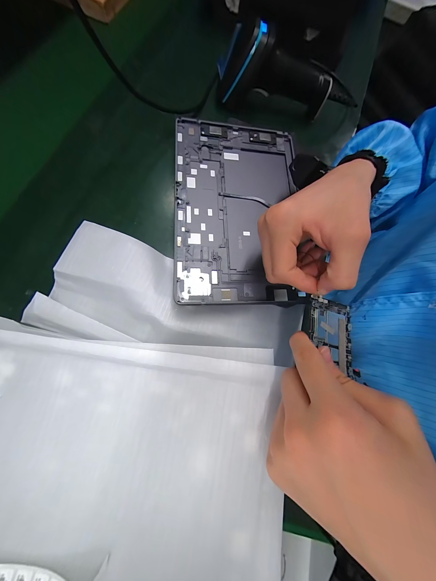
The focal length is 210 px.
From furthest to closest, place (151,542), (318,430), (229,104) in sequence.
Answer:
(229,104)
(151,542)
(318,430)

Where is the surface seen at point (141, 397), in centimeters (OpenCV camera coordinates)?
(-6.5, 9.2, 17.7)

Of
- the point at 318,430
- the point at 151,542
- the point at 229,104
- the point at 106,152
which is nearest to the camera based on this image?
the point at 318,430

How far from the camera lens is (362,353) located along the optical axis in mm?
210

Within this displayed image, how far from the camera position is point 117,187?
276 millimetres

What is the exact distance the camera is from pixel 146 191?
28.3 cm

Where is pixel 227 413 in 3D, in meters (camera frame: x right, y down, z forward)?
(0.009, 0.109, 0.183)

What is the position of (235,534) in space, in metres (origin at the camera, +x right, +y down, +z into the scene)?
(0.014, 0.194, 0.162)

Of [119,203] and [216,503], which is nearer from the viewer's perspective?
[216,503]

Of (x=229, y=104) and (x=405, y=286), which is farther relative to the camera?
(x=229, y=104)

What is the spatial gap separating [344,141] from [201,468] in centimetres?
52.2

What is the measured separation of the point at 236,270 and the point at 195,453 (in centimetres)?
18.1

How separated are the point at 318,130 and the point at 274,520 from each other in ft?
1.734

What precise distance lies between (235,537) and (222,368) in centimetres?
12.9

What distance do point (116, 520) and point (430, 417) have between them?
257 millimetres

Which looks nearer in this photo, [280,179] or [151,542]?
[151,542]

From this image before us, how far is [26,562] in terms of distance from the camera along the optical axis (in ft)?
0.463

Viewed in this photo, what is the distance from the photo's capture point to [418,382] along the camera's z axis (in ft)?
0.570

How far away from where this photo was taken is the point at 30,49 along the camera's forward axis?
443 millimetres

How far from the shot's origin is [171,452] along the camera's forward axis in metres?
0.174

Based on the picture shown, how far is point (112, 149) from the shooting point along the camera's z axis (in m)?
0.288

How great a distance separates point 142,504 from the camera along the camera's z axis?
0.163 meters

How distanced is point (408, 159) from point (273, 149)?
6.31 inches
